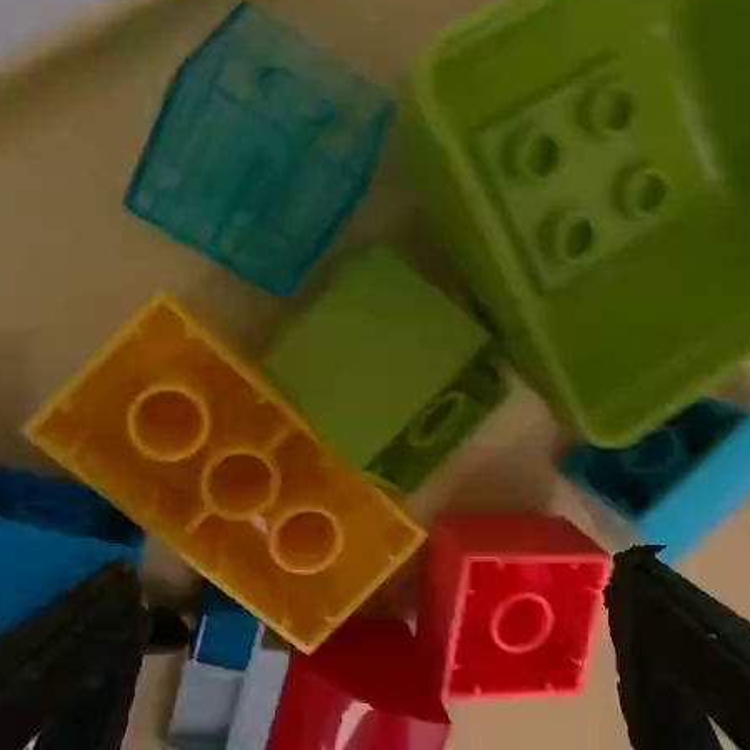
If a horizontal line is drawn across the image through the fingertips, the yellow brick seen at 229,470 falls above it.
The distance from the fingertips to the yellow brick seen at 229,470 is 0.039m.
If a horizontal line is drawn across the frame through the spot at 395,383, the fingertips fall below it.
